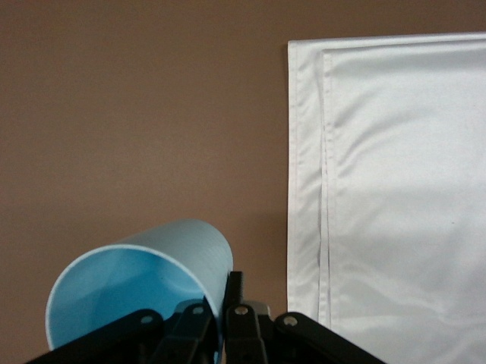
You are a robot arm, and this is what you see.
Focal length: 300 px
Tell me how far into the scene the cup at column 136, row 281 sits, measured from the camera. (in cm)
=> I'd estimate 17 cm.
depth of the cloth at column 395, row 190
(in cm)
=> Roughly 39 cm.
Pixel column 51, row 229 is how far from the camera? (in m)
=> Maybe 0.41 m.
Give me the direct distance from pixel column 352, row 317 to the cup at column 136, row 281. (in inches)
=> Just about 13 in.
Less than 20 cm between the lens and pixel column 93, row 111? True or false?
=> false
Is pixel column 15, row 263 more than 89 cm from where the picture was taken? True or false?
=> false
